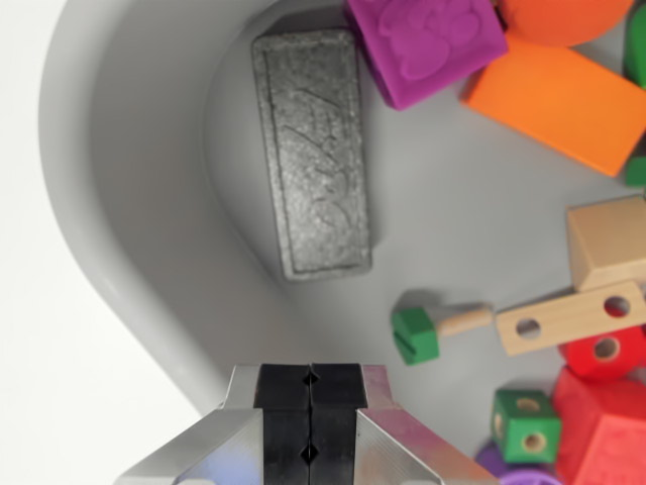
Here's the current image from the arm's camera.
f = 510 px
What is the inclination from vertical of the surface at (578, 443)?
roughly 3°
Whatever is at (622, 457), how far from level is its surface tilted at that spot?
roughly 1°
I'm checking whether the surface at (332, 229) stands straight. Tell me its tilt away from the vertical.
roughly 86°
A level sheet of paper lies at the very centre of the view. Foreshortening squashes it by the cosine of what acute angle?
roughly 17°
